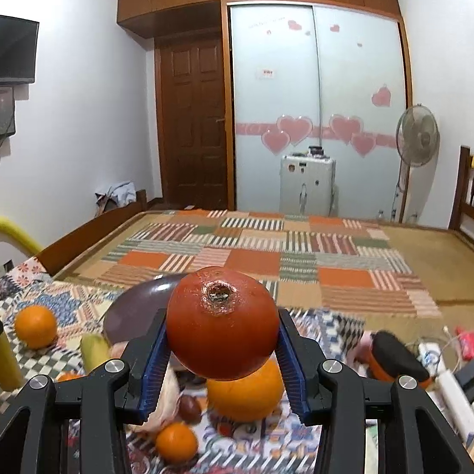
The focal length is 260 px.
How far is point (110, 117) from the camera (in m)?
1.935
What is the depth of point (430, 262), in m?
0.803
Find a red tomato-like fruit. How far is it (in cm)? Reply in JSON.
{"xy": [222, 317], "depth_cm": 9.0}
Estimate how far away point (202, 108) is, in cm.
245.2
